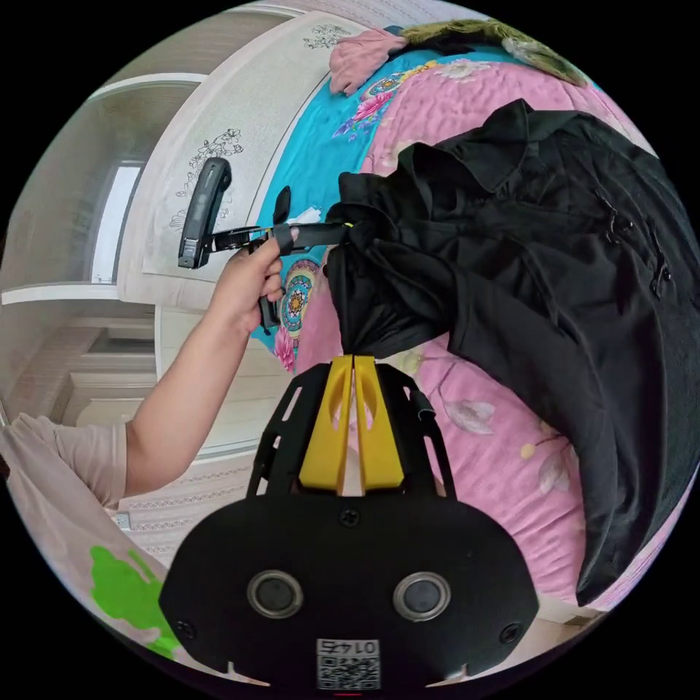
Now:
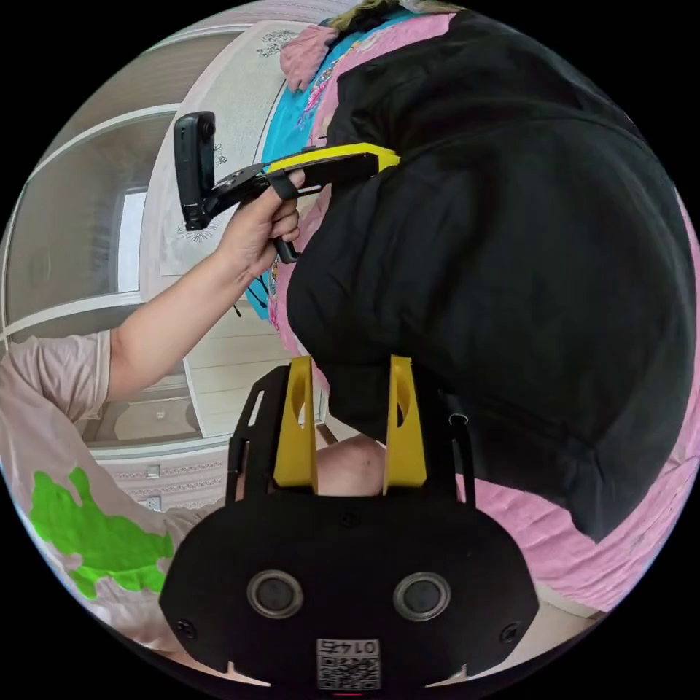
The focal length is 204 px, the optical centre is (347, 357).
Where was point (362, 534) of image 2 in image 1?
on the gripper
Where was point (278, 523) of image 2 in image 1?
on the gripper
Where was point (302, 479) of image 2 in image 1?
on the gripper
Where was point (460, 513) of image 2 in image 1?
on the gripper
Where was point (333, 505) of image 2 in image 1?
on the gripper
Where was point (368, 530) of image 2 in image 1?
on the gripper
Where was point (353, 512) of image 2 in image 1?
on the gripper
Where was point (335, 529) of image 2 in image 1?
on the gripper
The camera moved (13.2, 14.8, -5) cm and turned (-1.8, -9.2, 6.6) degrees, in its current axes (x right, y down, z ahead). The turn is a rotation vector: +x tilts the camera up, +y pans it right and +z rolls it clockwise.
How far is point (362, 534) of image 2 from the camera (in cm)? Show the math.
Same point in image 1: it moves with the camera, so can't triangulate
Depth ≈ 4.0 cm
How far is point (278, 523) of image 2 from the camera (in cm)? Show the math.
Same point in image 1: it moves with the camera, so can't triangulate
Depth ≈ 4.2 cm
